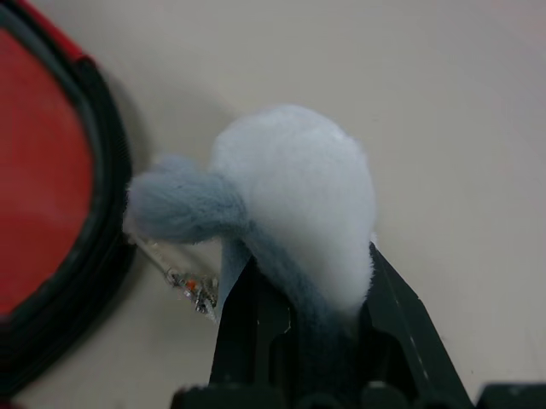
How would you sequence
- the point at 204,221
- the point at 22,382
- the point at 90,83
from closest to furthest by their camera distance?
the point at 204,221
the point at 22,382
the point at 90,83

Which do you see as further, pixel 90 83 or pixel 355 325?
pixel 90 83

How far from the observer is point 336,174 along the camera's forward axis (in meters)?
0.066

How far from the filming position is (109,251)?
127mm

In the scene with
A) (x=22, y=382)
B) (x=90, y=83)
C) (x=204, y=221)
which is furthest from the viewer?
(x=90, y=83)

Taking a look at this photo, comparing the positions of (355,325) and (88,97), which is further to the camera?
(88,97)

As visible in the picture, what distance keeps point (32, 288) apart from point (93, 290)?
0.75 inches

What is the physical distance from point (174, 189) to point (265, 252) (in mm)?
21

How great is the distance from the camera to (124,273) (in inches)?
5.11

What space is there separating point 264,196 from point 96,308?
0.092 m

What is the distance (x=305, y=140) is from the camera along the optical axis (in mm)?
71

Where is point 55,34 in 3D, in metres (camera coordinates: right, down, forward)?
(-0.098, -0.078, 0.152)

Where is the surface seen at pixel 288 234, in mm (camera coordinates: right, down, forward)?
(4, 6, 64)

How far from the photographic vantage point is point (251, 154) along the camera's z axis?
0.232ft

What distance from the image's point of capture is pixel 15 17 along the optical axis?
0.148 metres

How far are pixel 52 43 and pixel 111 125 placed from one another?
0.156ft

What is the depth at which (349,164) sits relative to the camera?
7.0cm

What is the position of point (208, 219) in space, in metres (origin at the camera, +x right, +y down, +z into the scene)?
(-0.011, 0.003, 0.062)

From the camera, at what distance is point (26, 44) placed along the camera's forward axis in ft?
0.481

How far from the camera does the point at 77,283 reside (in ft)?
0.388

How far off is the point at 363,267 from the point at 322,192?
1.6 centimetres

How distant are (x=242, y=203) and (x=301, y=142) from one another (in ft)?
0.059
